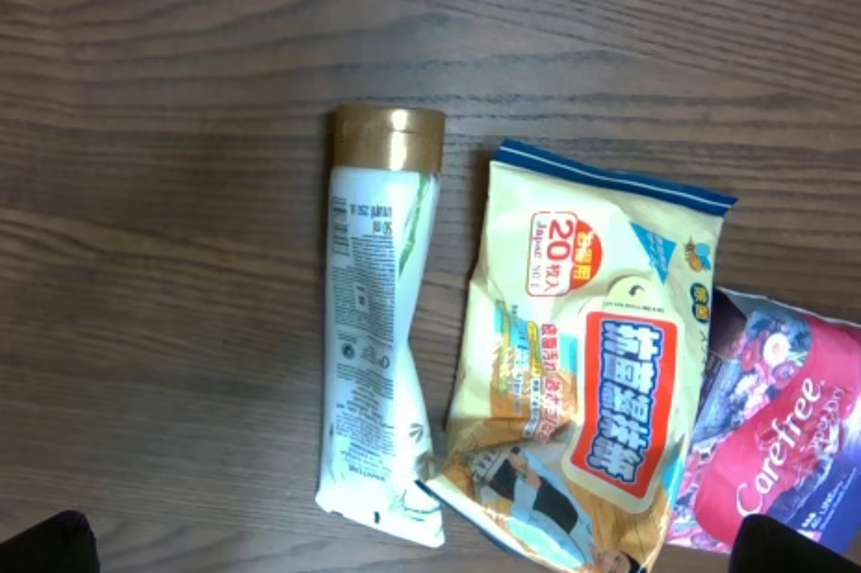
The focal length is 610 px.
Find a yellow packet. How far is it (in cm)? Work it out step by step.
Position in the image: (589, 299)
Edges: (538, 562), (616, 173)
Size in the image = sqrt((616 - 538)^2 + (562 - 173)^2) = 397 px
Physical size: about 18.7 cm
Depth = focal length * physical size / size in the image = 610 * 18.7 / 397 = 28.7 cm
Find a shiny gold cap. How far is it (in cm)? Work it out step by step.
Position in the image: (386, 136)
Edges: (335, 133), (442, 142)
Size in the image = sqrt((442 - 335)^2 + (142 - 133)^2) = 107 px
Physical size: about 4.5 cm
Depth = focal length * physical size / size in the image = 610 * 4.5 / 107 = 25.7 cm
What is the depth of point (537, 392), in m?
0.303
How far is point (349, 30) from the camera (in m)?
0.273
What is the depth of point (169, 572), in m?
0.346
